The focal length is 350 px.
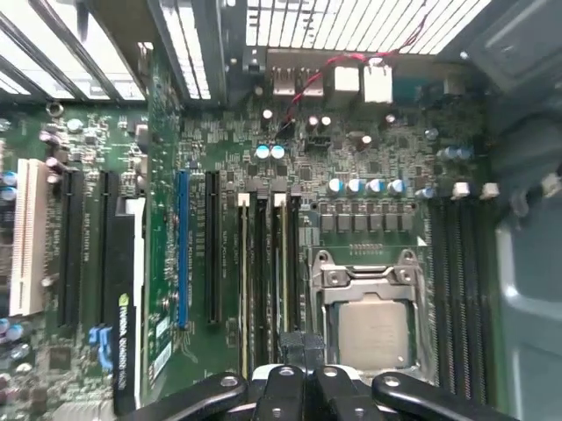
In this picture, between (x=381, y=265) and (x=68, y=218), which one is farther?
(x=381, y=265)

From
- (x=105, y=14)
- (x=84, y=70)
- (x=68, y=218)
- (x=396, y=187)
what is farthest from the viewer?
(x=396, y=187)

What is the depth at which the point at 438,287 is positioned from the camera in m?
0.23

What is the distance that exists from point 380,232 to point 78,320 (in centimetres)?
19.0

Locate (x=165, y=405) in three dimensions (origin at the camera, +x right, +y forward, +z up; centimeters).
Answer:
(-3.0, 9.0, -5.0)

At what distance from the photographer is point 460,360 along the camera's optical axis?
0.719 feet

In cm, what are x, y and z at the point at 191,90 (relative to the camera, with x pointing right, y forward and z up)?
(-5.0, 19.7, 7.1)

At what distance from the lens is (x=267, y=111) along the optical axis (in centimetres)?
21.1

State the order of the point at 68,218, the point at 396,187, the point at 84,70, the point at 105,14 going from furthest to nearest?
the point at 396,187, the point at 68,218, the point at 84,70, the point at 105,14

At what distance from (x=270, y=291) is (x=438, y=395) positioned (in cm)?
12.4

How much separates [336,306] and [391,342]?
4.0cm

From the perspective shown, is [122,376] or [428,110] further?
[428,110]

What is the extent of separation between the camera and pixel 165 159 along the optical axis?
165 mm

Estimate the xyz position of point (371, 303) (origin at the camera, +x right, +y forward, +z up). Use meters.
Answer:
(0.056, 0.213, -0.054)

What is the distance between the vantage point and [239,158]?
0.22 metres

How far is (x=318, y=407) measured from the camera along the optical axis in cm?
11.0

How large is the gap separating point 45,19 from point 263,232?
0.14m

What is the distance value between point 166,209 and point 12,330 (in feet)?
0.38

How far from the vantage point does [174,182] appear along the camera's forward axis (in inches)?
7.34

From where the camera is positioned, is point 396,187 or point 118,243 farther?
point 396,187

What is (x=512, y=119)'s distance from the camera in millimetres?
214

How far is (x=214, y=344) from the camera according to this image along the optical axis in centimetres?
20.7

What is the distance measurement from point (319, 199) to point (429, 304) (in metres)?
0.10
